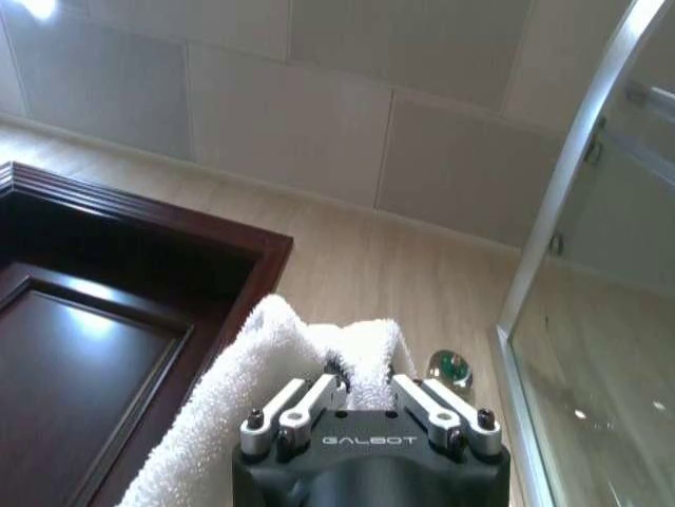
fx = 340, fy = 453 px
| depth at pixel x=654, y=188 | 43.3 cm |
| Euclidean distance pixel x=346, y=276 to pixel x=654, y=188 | 59.3 cm |
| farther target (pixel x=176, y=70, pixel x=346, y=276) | pixel x=176, y=70 |
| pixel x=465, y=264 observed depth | 98.0 cm |
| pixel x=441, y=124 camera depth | 94.6 cm |
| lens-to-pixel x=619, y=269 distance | 50.0 cm |
